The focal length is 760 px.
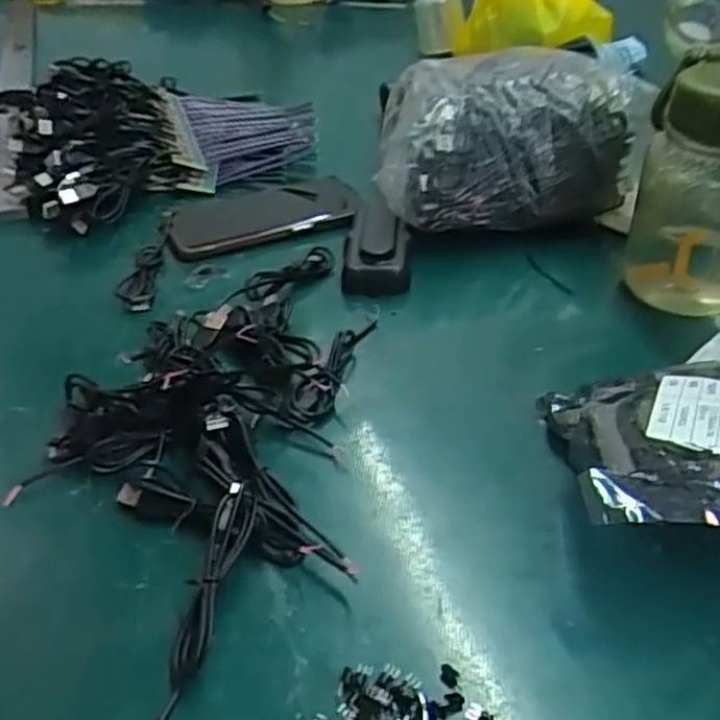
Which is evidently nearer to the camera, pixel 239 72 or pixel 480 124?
pixel 480 124

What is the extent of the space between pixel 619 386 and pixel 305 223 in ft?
0.98

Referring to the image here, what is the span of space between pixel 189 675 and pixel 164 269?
33.7 cm

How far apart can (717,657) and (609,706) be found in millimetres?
53

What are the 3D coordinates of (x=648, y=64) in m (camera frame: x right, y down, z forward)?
(0.288, -0.295, 0.753)

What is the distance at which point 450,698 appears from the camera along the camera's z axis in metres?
0.31

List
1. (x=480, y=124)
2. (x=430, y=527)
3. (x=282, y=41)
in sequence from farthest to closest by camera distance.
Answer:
(x=282, y=41)
(x=480, y=124)
(x=430, y=527)

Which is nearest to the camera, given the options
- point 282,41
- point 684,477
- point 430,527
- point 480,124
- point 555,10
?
point 684,477

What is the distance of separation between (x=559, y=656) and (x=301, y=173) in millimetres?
497

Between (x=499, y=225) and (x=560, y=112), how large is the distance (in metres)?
0.09

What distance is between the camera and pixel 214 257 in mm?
586

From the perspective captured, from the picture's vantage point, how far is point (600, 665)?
12.69 inches

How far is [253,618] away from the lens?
0.34m

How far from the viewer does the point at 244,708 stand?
305 mm

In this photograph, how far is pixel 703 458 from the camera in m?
0.34

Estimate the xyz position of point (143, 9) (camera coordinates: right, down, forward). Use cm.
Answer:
(-33.3, -53.8, 116.1)

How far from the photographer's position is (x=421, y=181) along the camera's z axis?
55.9 centimetres

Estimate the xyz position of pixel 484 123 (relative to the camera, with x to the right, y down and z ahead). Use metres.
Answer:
(0.091, -0.172, 0.549)

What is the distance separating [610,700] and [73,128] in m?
0.60

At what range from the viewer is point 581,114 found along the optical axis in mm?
559

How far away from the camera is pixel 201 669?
31.3cm

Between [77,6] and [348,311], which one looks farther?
[77,6]

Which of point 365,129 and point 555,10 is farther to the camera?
point 365,129
